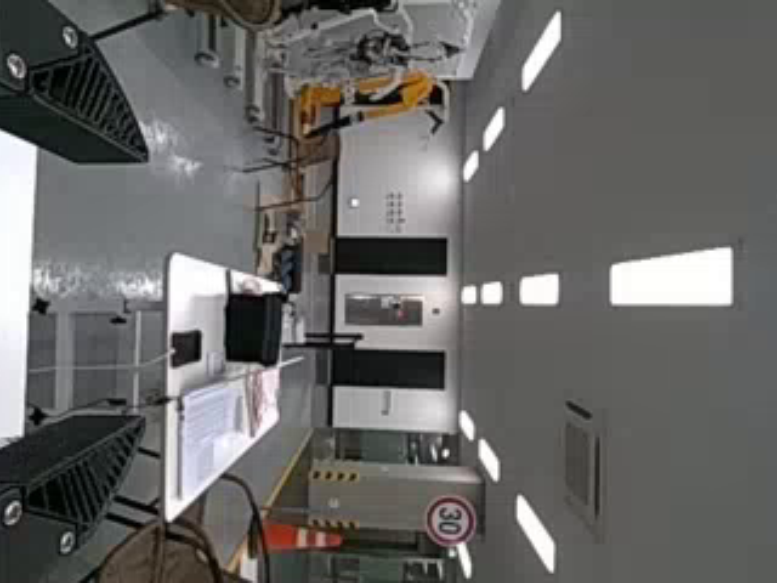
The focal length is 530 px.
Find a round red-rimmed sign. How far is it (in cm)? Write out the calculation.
Pixel: (450, 511)
Opposite edges: (450, 496), (450, 545)
Size in the image = 545 - 496 = 49 px
Real size ≈ 44.8 cm
Depth = focal length × real size / size in the image = 530 × 44.8 / 49 = 484.6 cm
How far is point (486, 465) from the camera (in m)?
7.14
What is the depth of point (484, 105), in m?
7.72
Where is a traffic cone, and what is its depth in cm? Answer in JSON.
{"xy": [290, 540], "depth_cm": 467.7}
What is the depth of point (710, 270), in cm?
247.0
